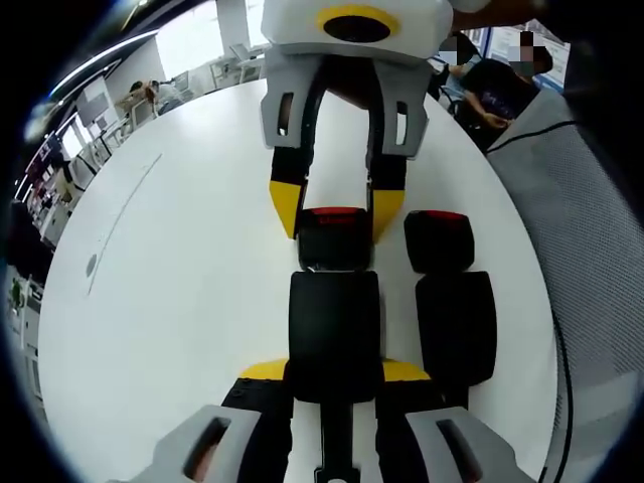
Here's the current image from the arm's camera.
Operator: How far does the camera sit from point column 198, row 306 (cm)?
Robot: It's about 14.9 centimetres away.
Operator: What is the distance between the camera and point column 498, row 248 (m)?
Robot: Close to 0.172 metres.
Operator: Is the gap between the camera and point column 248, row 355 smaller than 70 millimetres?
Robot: no
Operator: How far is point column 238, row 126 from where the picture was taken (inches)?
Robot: Looks like 11.2 inches.
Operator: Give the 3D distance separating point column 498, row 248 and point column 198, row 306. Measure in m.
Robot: That's roughly 0.288 metres.
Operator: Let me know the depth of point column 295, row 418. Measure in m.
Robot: Close to 0.113 metres.
